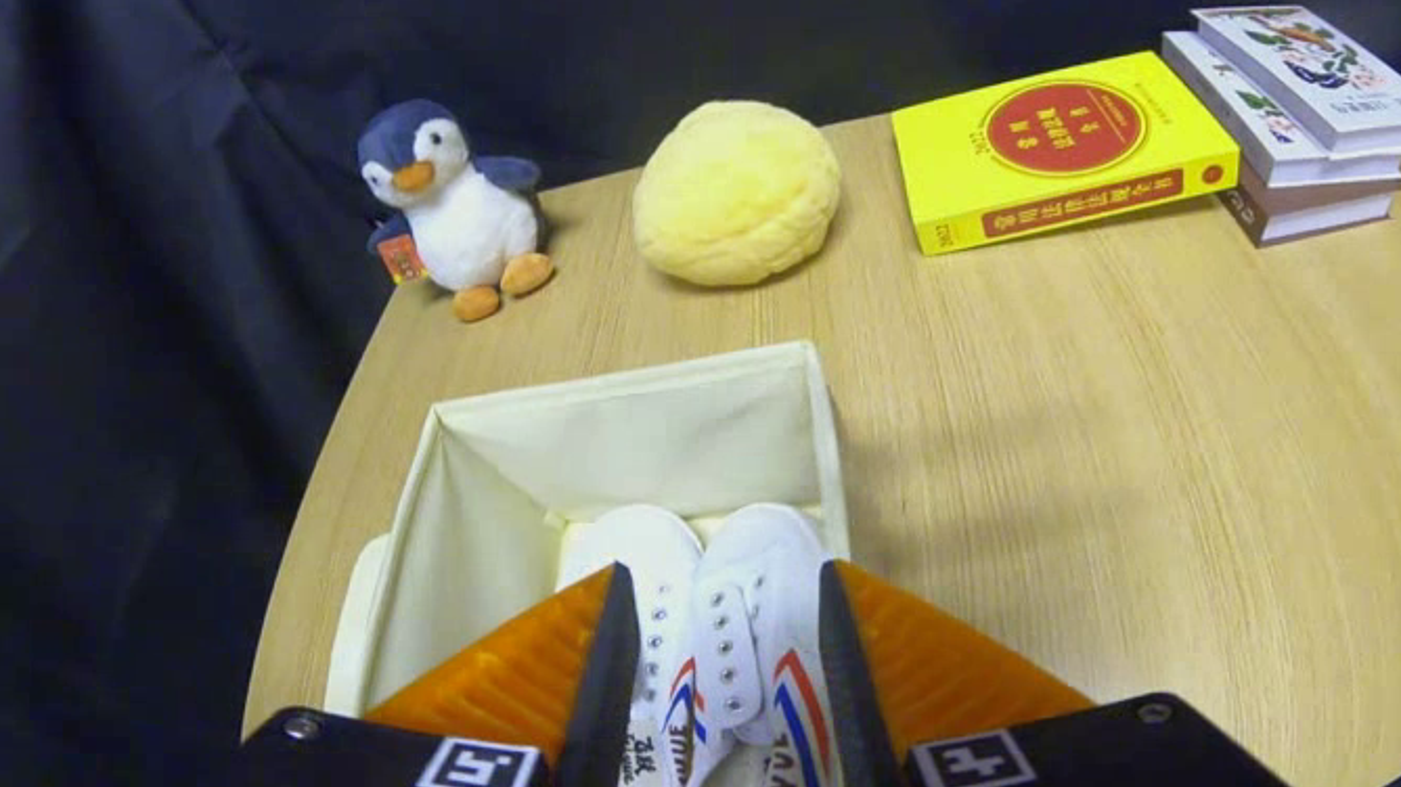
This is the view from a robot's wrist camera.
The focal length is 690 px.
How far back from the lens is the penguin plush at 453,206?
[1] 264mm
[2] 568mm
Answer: 2
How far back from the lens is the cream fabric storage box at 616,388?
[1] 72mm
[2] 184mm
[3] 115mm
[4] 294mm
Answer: 4
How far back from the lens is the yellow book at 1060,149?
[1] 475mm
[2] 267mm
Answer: 1
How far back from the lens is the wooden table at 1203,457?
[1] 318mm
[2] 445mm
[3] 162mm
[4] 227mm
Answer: 1
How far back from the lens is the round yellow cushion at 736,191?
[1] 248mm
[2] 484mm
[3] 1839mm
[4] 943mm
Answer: 2
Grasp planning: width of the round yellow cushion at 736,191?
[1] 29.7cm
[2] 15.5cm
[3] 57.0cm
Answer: 2
